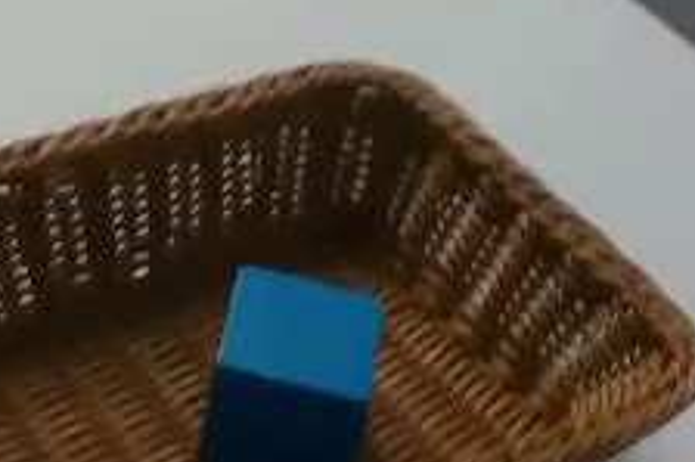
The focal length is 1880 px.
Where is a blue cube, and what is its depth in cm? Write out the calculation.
Position in the image: (299, 348)
Opposite edges: (216, 374), (369, 400)
Apparent span = √((369 − 216)² + (400 − 374)²) = 155 px
Actual span ≈ 4.8 cm
Distance from the camera = focal length × actual span ÷ apparent span = 1880 × 4.8 ÷ 155 = 58.2 cm
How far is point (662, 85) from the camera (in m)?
0.878
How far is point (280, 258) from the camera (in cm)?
72.0
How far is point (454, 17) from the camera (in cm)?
88.8
